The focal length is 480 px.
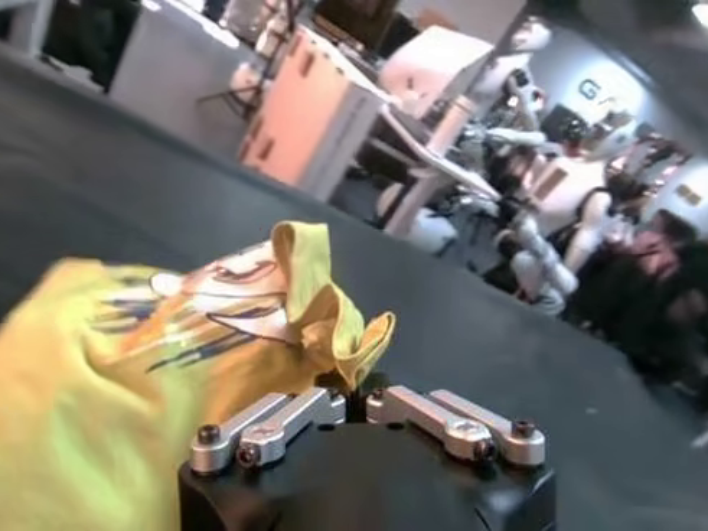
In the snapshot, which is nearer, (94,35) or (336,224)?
(336,224)

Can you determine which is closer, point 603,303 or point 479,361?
point 479,361

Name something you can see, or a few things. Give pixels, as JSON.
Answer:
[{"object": "T-shirt", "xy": [72, 397]}]

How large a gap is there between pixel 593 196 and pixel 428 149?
0.891 meters

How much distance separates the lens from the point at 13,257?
0.290 m

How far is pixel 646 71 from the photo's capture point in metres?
6.688

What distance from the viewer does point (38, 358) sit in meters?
0.214

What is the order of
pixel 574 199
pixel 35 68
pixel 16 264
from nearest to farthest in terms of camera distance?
pixel 16 264 < pixel 35 68 < pixel 574 199

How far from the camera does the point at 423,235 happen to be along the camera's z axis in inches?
120.65

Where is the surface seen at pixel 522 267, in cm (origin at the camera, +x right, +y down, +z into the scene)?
(76.0, 1.0, 217.5)

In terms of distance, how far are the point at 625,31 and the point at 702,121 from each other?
5.400 feet

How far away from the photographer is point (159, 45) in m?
3.714

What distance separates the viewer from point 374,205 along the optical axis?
3542mm

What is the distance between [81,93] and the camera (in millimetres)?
507

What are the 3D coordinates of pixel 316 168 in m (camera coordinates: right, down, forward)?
(-0.103, -0.264, 1.285)

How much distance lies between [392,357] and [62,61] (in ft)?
5.497

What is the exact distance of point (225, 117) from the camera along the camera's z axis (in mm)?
3256

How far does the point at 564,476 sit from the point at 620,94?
26.390 ft
